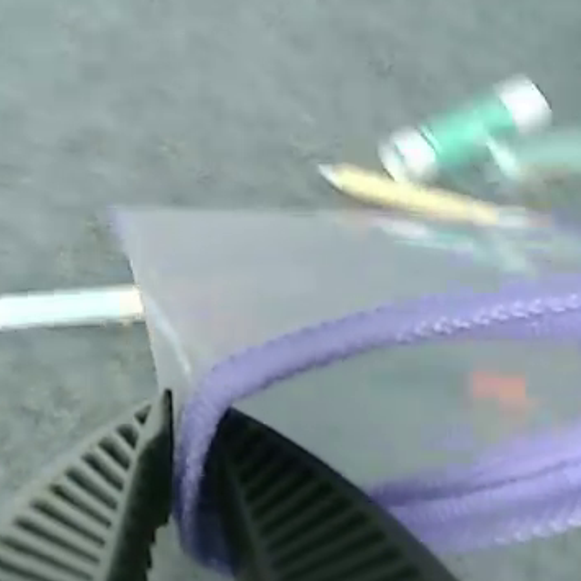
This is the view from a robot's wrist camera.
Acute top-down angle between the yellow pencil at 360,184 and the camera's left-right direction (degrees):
13
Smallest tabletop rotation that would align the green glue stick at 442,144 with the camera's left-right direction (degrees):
33
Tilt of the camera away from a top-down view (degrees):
28
